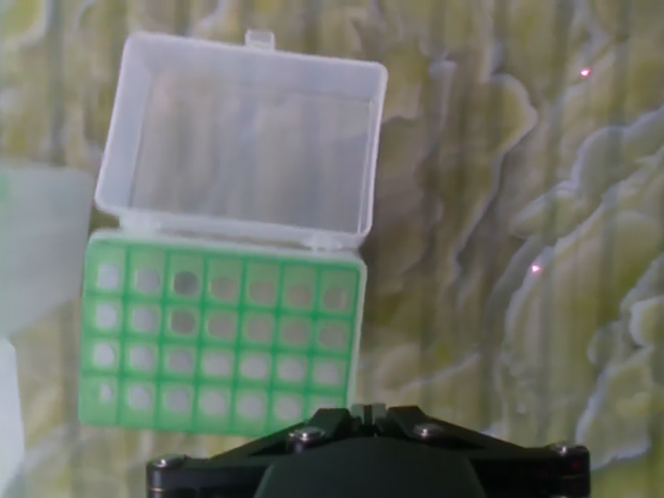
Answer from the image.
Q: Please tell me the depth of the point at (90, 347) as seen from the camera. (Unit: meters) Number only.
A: 0.290
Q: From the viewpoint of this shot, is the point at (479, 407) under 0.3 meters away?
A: nope
